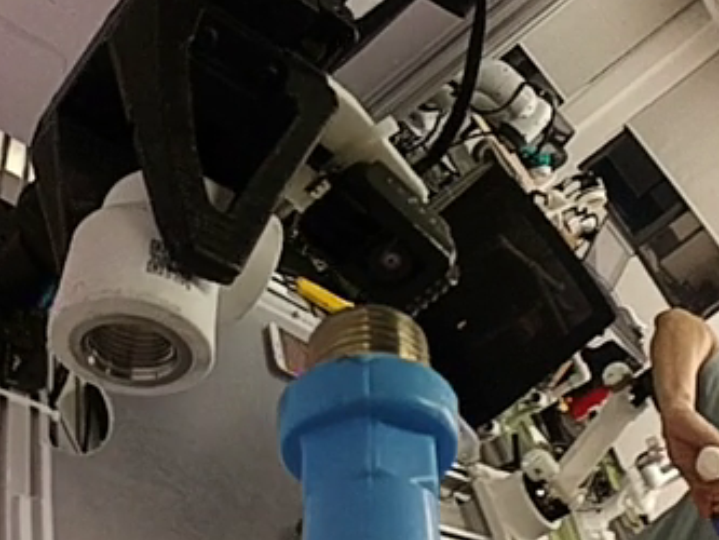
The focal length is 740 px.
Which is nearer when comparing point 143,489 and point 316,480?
point 316,480

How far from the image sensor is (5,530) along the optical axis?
46.5 cm

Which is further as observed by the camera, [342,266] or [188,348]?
[342,266]

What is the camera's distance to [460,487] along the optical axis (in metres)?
1.047

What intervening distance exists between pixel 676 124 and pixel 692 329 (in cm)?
491.0

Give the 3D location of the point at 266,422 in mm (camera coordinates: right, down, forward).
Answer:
(-105, 171, 813)

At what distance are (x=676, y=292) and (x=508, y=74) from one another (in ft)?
11.253

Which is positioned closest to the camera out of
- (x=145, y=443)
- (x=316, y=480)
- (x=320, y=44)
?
(x=316, y=480)

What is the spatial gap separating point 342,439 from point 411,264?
163 millimetres

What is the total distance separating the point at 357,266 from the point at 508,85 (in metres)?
1.864

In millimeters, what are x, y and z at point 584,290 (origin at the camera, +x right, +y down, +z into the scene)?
(542, 53, 1724)

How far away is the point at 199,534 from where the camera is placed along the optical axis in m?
0.625

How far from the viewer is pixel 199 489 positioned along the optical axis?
2.169 ft

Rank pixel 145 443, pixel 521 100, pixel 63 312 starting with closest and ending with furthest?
1. pixel 63 312
2. pixel 145 443
3. pixel 521 100

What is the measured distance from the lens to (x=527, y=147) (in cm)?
208.9

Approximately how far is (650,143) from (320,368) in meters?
5.748

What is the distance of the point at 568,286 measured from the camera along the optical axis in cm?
172.3

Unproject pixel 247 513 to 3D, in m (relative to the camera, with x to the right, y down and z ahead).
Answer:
(-0.111, 0.239, 0.693)

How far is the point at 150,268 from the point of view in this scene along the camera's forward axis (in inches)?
5.92

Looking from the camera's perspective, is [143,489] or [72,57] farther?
[72,57]

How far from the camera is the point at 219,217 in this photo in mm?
163

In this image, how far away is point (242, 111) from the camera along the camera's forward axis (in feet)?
0.642

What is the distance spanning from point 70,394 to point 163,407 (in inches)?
4.47
